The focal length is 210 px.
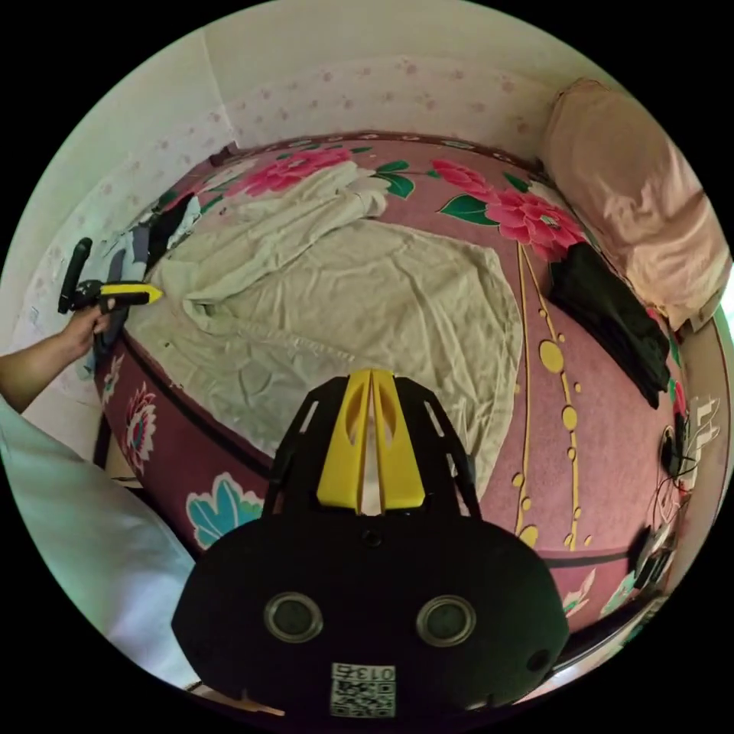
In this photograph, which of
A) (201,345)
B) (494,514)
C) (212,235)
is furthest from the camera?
(212,235)

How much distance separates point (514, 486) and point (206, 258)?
31.64 inches

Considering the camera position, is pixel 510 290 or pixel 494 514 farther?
pixel 510 290

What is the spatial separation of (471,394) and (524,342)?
0.157 metres

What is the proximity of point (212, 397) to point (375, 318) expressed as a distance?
0.921ft

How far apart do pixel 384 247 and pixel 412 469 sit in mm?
424

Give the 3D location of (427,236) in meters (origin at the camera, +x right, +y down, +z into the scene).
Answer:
(0.123, -0.287, 0.388)

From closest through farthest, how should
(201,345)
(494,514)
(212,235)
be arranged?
(494,514)
(201,345)
(212,235)

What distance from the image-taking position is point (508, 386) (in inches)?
10.37

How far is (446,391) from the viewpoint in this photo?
0.270m

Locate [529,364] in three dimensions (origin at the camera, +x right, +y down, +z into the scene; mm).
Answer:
(260, -15, 288)

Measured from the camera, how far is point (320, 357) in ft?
0.972

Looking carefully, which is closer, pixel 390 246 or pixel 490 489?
pixel 490 489

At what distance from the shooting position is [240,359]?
0.300 m

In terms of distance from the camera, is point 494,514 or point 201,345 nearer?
point 494,514

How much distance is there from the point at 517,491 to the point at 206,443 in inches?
18.32

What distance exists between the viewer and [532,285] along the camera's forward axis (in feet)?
1.143

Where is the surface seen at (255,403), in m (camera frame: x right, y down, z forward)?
(-0.157, 0.041, 0.275)

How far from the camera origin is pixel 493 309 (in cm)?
31.2

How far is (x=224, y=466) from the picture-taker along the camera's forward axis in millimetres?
261

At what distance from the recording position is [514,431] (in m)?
0.255

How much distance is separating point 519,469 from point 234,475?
0.405 m

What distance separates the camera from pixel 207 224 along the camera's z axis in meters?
0.552
